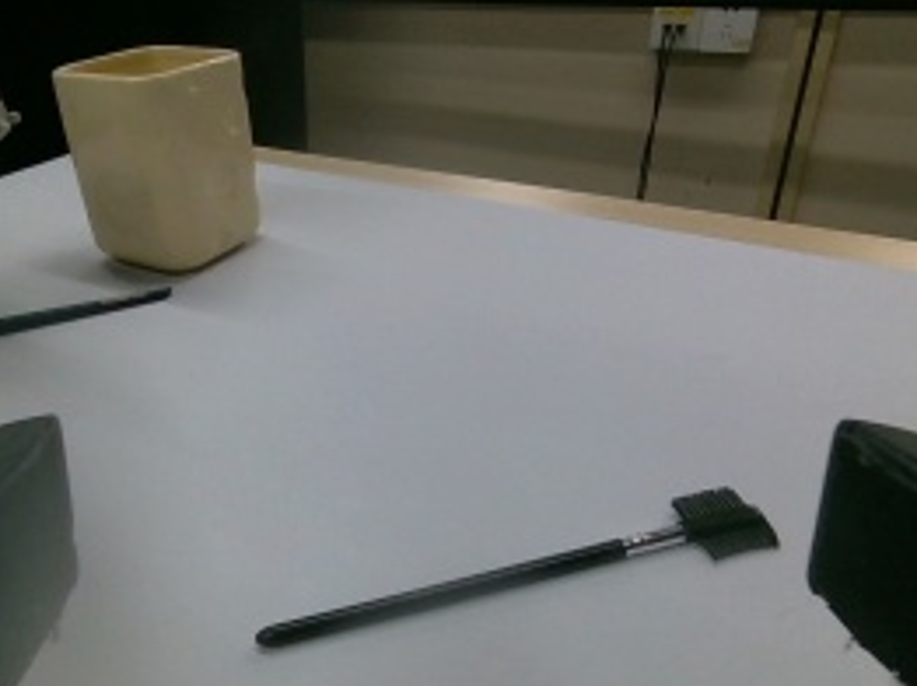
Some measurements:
Query: Would a person facing the camera see the black comb-headed brush near (722,523) to the right of the cup near (152,103)?
[1] yes [2] no
Result: [2] no
Query: Is the list [the cup near (152,103), the black comb-headed brush near (722,523)] already sorted by image x from largest to smallest, with x growing rightward?
[1] no [2] yes
Result: [1] no
Query: A gripper starting at the camera moves straight at a fixed speed. Which of the cup near (152,103) or the black comb-headed brush near (722,523) takes less time to reach?
[1] the black comb-headed brush [2] the cup
Result: [1] the black comb-headed brush
